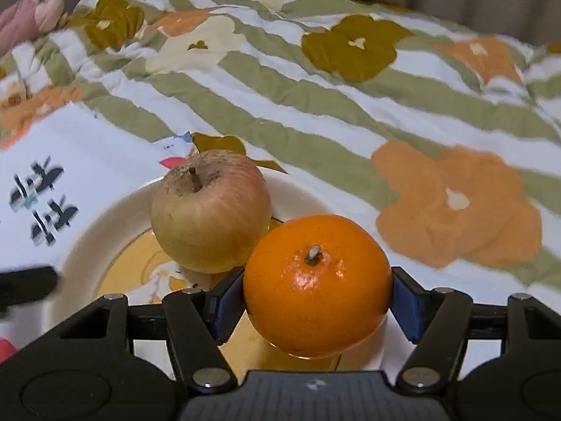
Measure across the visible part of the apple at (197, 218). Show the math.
True span: about 6.9 cm
Edge pixels: (155, 236), (268, 188)
Span in pixels = sqrt((268 - 155)^2 + (236 - 188)^2) = 123 px
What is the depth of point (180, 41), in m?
0.855
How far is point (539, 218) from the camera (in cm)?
44.6
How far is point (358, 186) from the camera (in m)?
0.510
